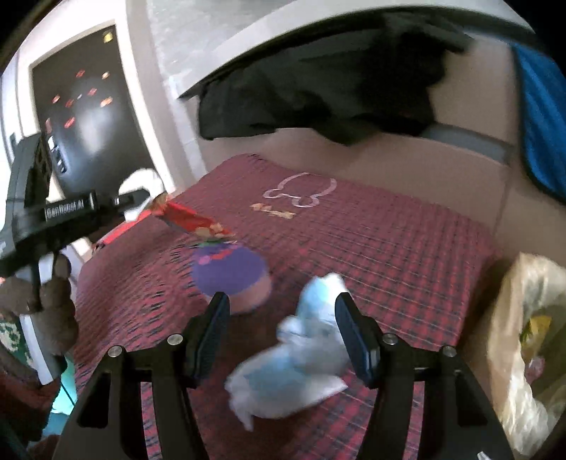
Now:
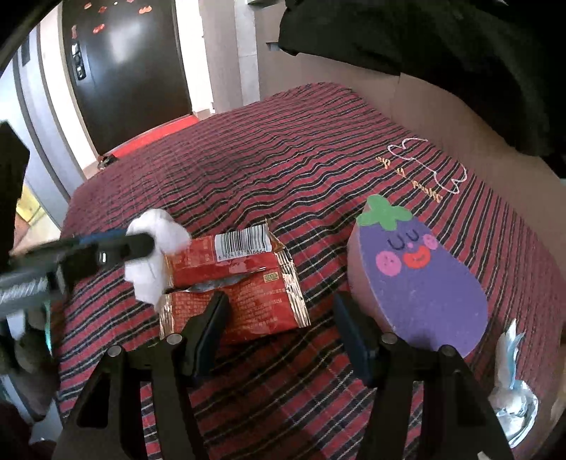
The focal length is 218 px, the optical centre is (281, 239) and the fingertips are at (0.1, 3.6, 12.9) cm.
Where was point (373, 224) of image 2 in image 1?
[204, 246]
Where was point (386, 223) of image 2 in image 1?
[212, 244]
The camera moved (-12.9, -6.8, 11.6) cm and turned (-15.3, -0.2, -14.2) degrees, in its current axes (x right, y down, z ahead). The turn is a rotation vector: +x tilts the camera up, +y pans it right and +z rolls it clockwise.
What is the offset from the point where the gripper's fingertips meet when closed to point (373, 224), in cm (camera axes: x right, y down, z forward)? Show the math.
In image 1: (204, 246)
Lens distortion: small
Without the rotation = (204, 246) rotated by (15.3, 0.2, 14.2) degrees = (210, 167)
Parallax in x = 210 - 373 = -163 px
Pixels from centre = 210 - 281 = -71 px
Depth = (focal length * move right - pixels from centre * move ahead) / parallax = (218 * (-12.9) - (-71) * 11.6) / (-163) = (-2812.2 - (-823.6)) / (-163) = -1988.6 / (-163) = 12.2 cm
Right of the camera ~ 5.5 cm
Down from the camera ~ -0.9 cm
From the fingertips = (right, down, depth) - fingertips = (5.5, -0.9, 12.2) - (0.1, 3.6, 12.9) = (5.4, -4.5, -0.7) cm
Is that point where the fingertips would close? no
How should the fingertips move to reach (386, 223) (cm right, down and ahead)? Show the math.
In image 1: (212, 244)
Lens distortion: too large to triangulate
Depth by eye ~ 11.4 cm
Right of the camera ~ 6.0 cm
Down from the camera ~ -0.9 cm
From the fingertips = (right, down, depth) - fingertips = (6.0, -0.9, 11.4) - (0.1, 3.6, 12.9) = (5.9, -4.5, -1.5) cm
Is that point where the fingertips would close? no
